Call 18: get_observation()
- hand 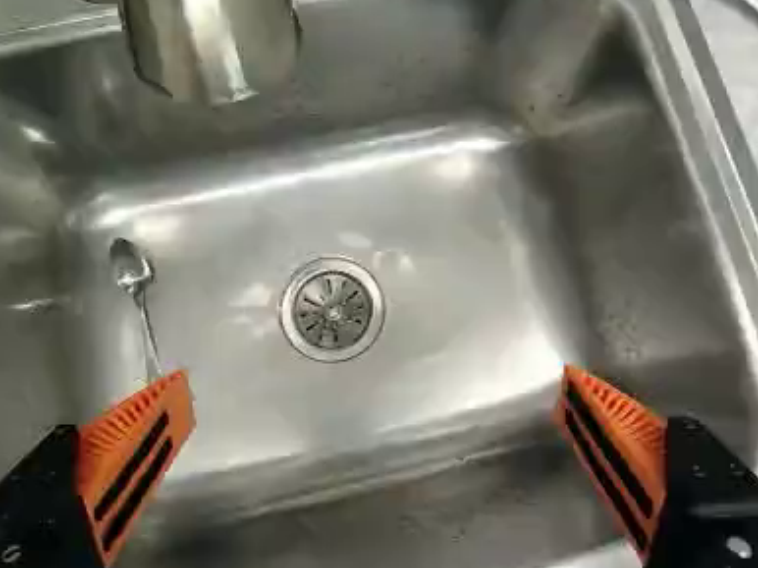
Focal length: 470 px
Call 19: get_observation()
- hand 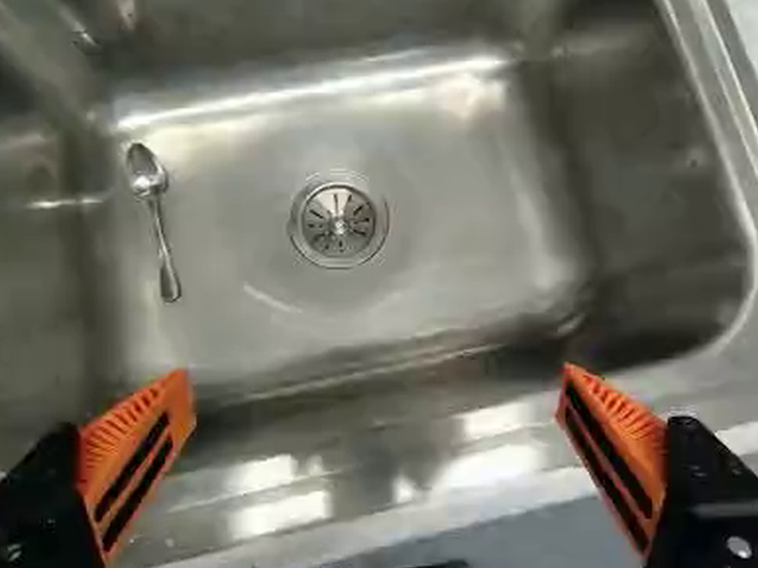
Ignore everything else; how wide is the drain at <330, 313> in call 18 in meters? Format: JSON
{"result_m": 0.113}
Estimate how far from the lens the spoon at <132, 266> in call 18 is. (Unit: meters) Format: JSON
{"result_m": 0.494}
